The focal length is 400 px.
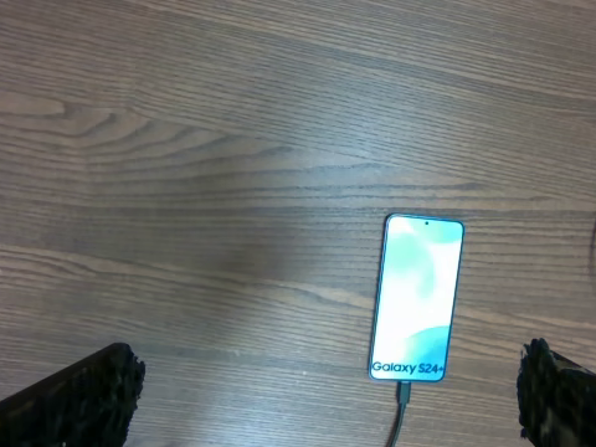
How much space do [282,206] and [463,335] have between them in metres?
0.22

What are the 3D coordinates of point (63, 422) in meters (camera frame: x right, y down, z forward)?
(-0.042, 0.036, 0.076)

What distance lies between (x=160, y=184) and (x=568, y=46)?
0.40 meters

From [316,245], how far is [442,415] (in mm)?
217

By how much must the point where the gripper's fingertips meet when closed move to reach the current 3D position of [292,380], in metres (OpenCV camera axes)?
(-0.012, 0.114, 0.286)

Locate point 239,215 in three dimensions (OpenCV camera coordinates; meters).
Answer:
(-0.051, -0.007, 0.362)

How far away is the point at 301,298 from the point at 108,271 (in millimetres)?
168

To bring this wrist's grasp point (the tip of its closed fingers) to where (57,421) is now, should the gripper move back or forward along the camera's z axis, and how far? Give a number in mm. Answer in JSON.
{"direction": "back", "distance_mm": 21}

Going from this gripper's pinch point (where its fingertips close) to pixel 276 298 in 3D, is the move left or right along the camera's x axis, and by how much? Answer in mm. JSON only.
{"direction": "left", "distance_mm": 27}

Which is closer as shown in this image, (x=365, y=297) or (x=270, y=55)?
(x=270, y=55)

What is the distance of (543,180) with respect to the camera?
1.224ft

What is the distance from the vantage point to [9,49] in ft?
1.12

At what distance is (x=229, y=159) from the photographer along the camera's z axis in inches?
14.07

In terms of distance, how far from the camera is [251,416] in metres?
0.38

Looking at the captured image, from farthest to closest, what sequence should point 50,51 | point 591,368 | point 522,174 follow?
point 591,368, point 522,174, point 50,51

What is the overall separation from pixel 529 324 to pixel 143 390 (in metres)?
0.38

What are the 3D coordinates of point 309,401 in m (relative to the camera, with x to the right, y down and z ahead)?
(0.012, 0.170, 0.383)

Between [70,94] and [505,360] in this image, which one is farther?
[505,360]

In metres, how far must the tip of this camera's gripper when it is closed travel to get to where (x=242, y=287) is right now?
0.28

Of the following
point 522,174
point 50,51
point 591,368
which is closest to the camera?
point 50,51

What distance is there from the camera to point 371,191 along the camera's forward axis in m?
0.37

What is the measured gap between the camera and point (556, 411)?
79 mm

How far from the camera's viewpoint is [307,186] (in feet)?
1.19

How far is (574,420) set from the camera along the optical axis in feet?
0.24

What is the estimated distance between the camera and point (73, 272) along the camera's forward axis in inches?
14.21

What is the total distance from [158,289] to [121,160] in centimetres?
11.5

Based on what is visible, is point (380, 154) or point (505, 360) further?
point (505, 360)
